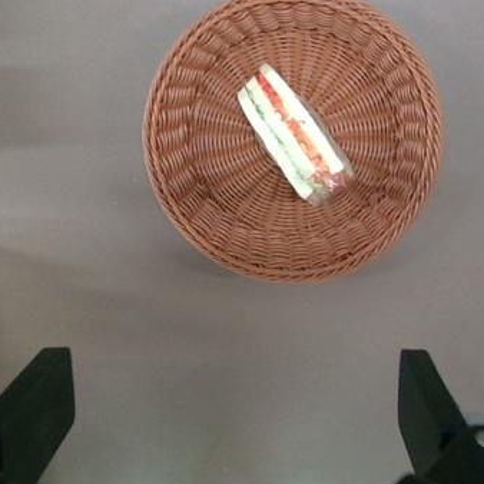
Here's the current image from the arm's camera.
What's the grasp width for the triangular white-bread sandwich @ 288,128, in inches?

approximately 2.1in

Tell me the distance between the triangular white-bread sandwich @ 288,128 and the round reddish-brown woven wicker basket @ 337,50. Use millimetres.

approximately 115mm

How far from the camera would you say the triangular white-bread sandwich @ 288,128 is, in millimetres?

approximately 510mm

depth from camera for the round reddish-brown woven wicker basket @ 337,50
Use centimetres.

approximately 56.9cm

